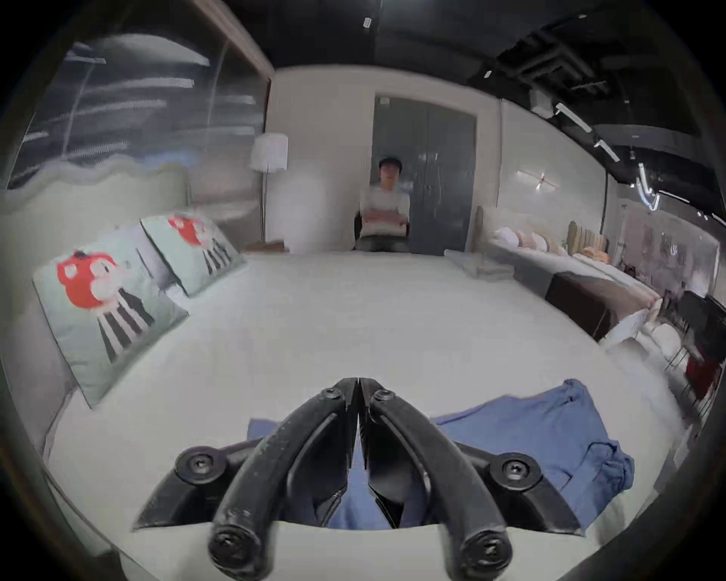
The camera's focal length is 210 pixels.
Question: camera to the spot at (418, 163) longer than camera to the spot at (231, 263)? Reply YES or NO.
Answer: YES.

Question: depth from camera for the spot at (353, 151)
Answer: 88.5 inches.

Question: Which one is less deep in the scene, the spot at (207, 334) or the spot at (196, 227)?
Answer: It's the spot at (207, 334).

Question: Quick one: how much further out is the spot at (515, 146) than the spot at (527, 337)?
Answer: Around 67.1 inches deeper.

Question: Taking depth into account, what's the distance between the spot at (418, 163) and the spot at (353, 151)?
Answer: Estimated: 32.7 inches.

